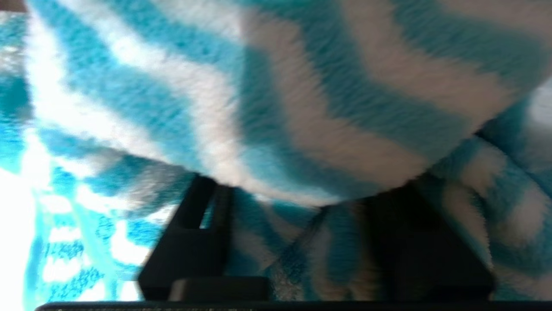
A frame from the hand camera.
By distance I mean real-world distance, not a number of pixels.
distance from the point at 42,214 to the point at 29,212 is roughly 0.8 centimeters
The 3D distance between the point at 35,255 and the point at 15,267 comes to 1.7 centimeters.
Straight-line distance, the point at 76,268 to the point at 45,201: 3.6 centimeters.
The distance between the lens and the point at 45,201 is 13.4 centimeters.
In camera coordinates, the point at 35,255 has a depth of 14.0 centimeters.
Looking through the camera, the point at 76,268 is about 13.4 centimeters away.
